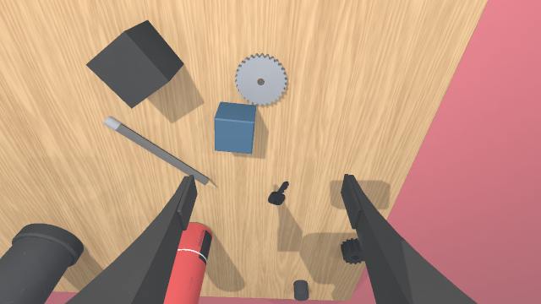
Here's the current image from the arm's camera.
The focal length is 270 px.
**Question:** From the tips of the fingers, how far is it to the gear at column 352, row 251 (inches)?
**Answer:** 11.8 in.

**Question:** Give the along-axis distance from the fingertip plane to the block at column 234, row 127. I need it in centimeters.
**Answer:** 10.4 cm.

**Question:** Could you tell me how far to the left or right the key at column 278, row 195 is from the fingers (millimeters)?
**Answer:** Right: 12 mm.

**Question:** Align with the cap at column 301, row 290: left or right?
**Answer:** Right.

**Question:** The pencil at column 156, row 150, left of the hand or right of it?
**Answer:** Left.

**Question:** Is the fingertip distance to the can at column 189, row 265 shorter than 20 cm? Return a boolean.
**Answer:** False

